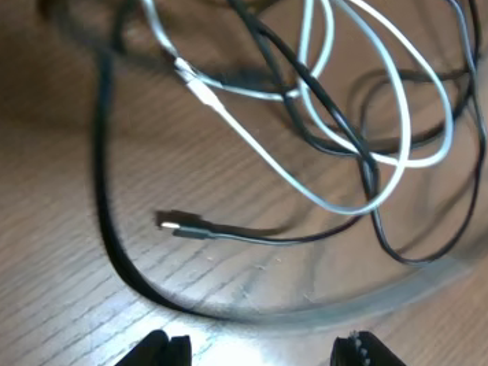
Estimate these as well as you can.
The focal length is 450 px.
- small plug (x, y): (x=178, y=224)
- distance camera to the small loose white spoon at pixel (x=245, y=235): not in view
